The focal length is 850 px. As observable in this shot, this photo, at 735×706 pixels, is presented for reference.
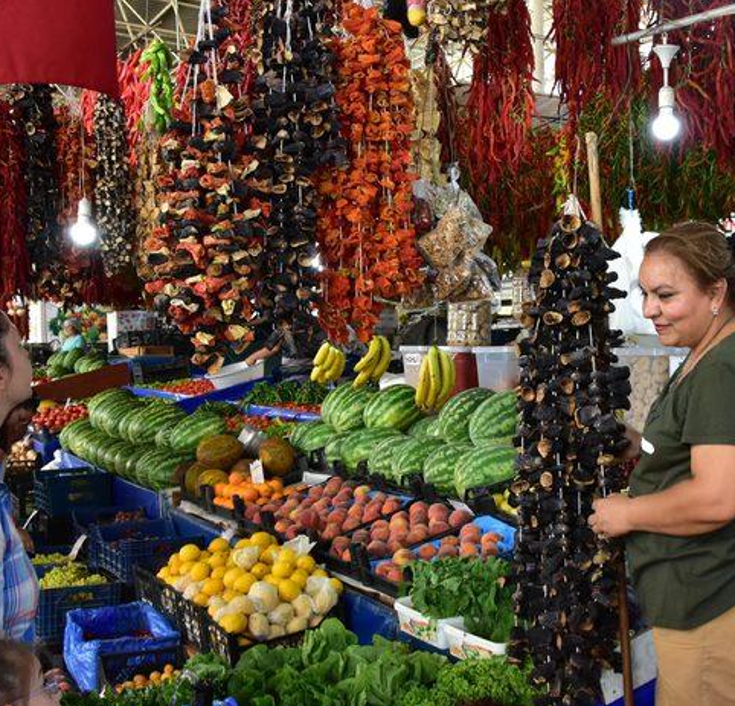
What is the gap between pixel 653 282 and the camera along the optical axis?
221 cm

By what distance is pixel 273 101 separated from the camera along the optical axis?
8.24 ft

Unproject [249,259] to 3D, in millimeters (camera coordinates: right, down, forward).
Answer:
(-338, -264, 2409)

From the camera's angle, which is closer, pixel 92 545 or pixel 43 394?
pixel 92 545

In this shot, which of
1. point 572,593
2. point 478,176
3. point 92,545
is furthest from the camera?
point 92,545

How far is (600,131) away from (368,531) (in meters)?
2.83

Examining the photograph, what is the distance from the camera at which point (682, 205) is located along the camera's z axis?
5.57 metres

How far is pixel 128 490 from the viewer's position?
19.1 feet

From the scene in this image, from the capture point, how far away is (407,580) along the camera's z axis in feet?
10.4

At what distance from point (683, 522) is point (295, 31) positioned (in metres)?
1.78

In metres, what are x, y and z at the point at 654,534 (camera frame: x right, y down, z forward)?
(0.74, 0.47, 2.22)

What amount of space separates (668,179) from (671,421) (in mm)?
3666

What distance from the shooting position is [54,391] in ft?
30.0

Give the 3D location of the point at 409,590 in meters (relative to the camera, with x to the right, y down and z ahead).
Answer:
(0.15, 0.87, 3.09)

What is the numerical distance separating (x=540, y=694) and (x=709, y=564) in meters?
0.61

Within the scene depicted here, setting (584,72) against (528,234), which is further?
(528,234)

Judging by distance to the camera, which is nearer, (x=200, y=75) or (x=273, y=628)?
(x=200, y=75)

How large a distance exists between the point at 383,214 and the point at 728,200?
365 centimetres

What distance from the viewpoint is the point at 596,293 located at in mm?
2266

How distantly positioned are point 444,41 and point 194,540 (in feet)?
9.19

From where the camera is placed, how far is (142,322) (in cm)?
999

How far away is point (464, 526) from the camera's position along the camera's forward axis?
3.45 metres

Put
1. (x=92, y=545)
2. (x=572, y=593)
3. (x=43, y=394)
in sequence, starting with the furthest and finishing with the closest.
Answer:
(x=43, y=394) > (x=92, y=545) > (x=572, y=593)
